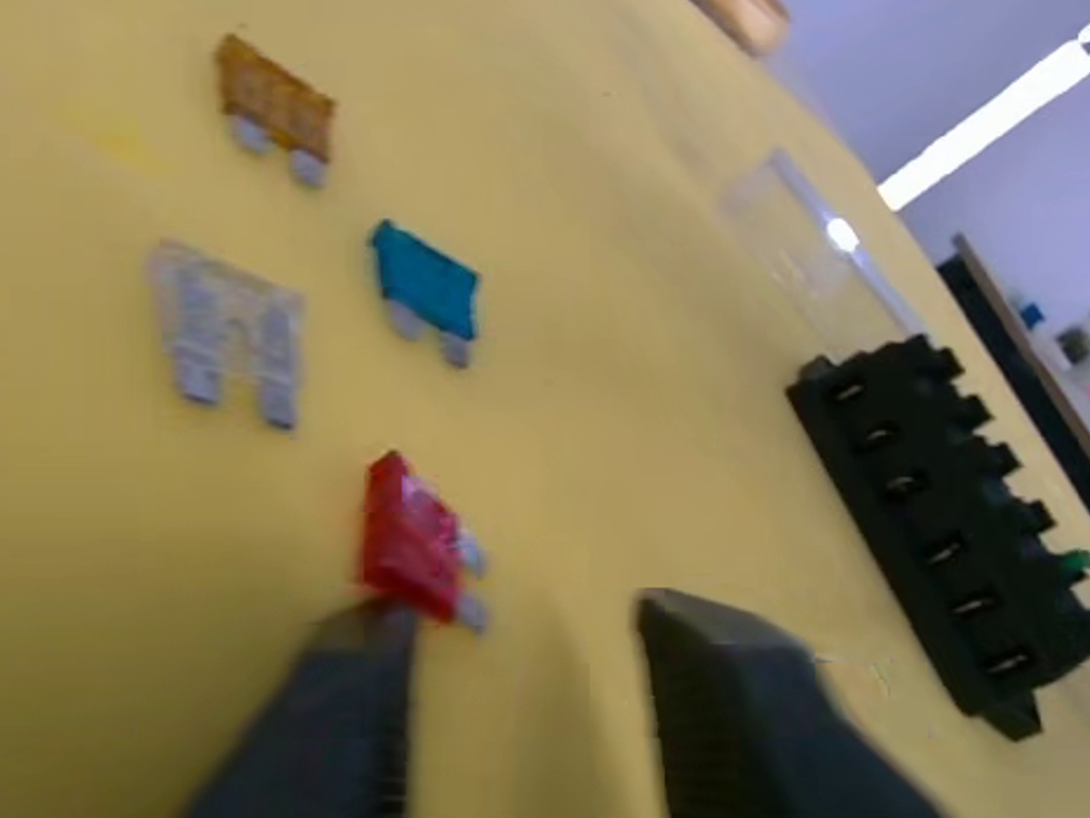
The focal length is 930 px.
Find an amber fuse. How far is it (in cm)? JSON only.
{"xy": [276, 97], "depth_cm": 15.0}
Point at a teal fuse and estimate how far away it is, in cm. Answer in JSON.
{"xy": [426, 283], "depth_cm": 14.3}
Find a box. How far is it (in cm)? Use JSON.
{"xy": [950, 530], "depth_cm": 23.4}
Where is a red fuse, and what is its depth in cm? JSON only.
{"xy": [412, 539], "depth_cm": 10.6}
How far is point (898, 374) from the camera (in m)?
0.246
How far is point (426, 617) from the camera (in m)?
0.107
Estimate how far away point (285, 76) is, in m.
0.156
